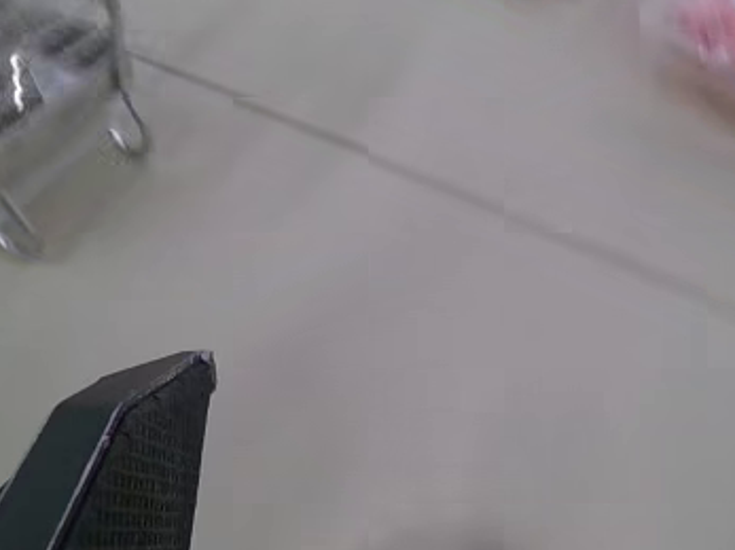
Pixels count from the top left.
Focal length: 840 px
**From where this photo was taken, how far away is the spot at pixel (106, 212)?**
around 0.255 metres

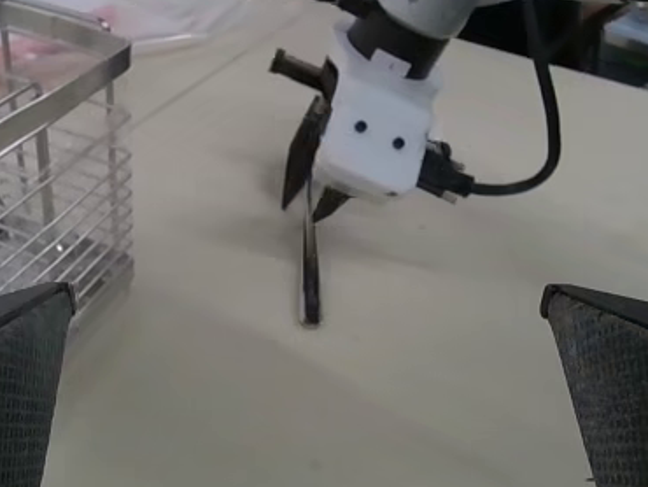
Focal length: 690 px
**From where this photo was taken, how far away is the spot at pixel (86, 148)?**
around 0.292 metres

